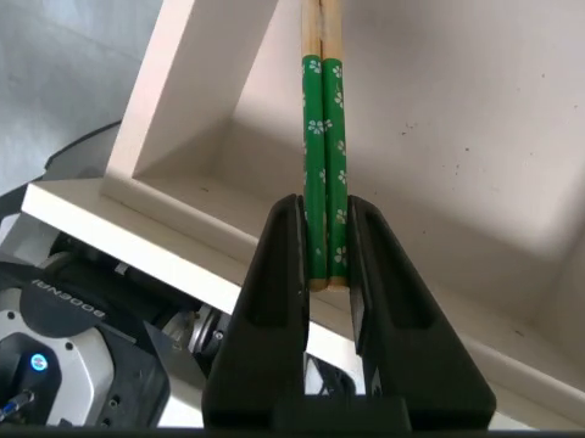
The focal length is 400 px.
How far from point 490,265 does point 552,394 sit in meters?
0.155

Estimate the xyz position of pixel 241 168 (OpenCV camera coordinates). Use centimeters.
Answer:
(-4.8, -4.8, 37.8)

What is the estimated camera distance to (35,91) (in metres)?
0.853

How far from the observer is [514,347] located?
0.841ft

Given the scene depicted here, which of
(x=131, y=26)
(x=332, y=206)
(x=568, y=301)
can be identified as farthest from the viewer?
(x=131, y=26)

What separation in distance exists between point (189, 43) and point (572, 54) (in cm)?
31.7

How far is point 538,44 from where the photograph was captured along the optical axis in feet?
1.115

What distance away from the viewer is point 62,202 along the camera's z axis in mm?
215

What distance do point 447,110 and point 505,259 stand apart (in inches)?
5.77

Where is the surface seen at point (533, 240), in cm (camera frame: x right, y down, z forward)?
(21.7, 1.9, 35.6)

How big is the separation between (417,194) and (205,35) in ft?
0.738

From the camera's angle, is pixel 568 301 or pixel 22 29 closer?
pixel 568 301

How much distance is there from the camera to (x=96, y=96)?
0.830m

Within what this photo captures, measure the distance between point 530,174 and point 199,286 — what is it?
306 millimetres

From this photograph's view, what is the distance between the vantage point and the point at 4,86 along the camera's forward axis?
86.4 centimetres

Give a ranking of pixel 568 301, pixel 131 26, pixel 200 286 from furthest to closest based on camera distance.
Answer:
pixel 131 26, pixel 568 301, pixel 200 286

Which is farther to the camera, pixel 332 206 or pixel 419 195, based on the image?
pixel 419 195

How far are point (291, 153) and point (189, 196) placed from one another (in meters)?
0.130

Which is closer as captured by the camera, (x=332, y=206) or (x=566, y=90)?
(x=332, y=206)

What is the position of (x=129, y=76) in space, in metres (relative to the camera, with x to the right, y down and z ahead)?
(-0.332, -0.292, 0.810)

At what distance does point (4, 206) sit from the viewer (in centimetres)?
66.1

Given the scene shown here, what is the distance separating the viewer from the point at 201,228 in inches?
9.78

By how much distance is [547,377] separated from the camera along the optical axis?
0.747ft
